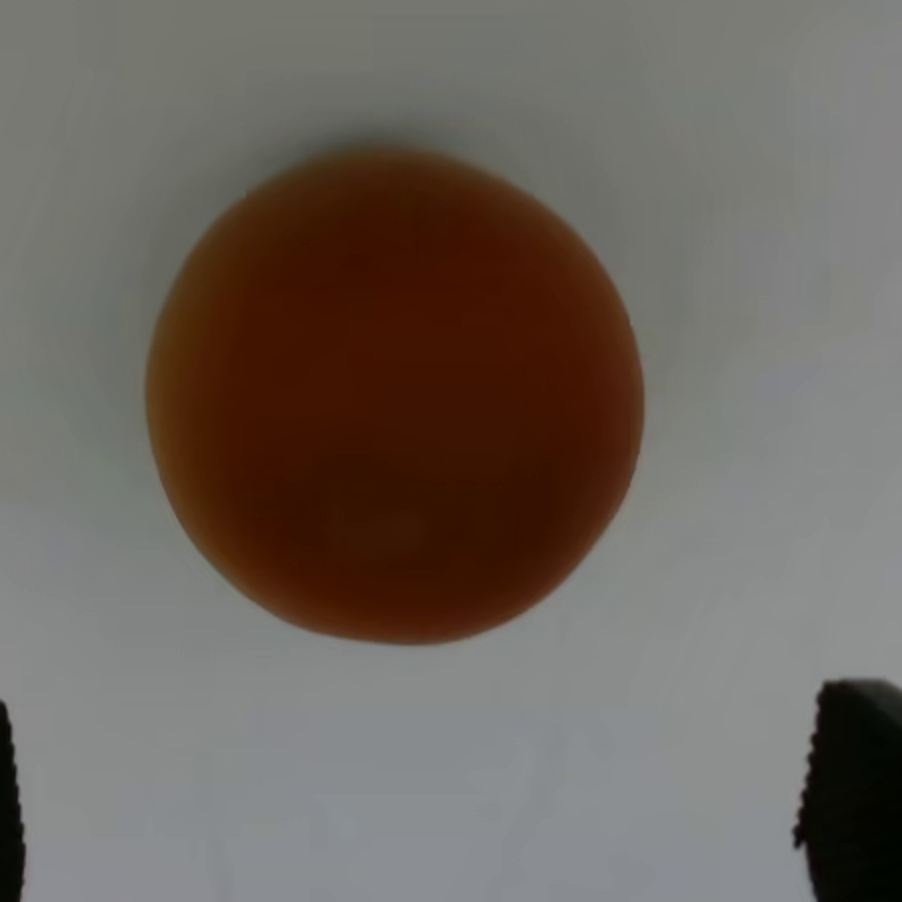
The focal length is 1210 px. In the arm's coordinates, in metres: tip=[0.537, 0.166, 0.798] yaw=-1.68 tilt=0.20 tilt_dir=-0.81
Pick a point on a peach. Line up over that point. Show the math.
Peach: at (395, 395)
Where the gripper would land: (381, 615)
Offset right in the image ≈ 0.002 m
Offset up in the image ≈ 0.029 m
Image right, in the arm's axes = (cos(yaw), sin(yaw)) = (cos(-1.68), sin(-1.68)) = (-0.109, -0.994)
Image up, in the arm's axes = (-sin(yaw), cos(yaw)) = (0.994, -0.109)
Move = offset right * image right + offset up * image up = 0.002 * (-0.109, -0.994) + 0.029 * (0.994, -0.109) = (0.029, -0.005) m
Goal = tip + move = (0.537, 0.166) + (0.029, -0.005) = (0.566, 0.161) m
Length of the move = sqrt(0.029^2 + (-0.005)^2) = 0.029 m
Lined up before moving (within 0.02 m)? 0.029 >= 0.02, so no
